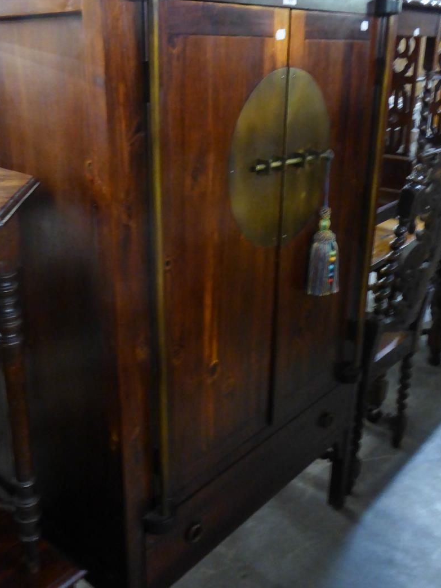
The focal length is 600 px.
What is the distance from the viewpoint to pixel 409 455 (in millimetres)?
2416

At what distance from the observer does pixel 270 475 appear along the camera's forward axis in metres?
1.57

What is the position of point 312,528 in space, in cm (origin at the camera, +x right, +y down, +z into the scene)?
(30, 77, 203)

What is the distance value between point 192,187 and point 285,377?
2.12 ft

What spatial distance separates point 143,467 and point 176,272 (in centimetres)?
38

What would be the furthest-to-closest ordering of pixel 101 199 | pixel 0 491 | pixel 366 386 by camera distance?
pixel 366 386
pixel 0 491
pixel 101 199

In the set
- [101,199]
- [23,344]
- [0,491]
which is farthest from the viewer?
[0,491]

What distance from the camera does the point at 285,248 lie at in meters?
1.37

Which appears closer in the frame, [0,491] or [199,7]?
[199,7]

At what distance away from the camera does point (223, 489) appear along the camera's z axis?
4.54ft

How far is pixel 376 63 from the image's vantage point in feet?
4.96

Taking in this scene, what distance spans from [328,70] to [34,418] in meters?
1.00

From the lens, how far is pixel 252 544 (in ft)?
6.42

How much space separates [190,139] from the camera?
3.40 feet

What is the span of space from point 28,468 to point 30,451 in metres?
0.03

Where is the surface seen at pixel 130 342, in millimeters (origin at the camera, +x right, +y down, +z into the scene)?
(-155, 82, 1021)

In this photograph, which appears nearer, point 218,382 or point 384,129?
point 218,382

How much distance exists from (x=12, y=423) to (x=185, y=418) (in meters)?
0.35

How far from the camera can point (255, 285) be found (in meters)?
1.32

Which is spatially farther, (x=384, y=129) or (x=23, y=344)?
(x=384, y=129)

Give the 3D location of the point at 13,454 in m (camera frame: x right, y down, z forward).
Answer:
(-0.36, 0.28, 1.05)

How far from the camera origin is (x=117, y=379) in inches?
40.3

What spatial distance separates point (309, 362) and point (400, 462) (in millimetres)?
991
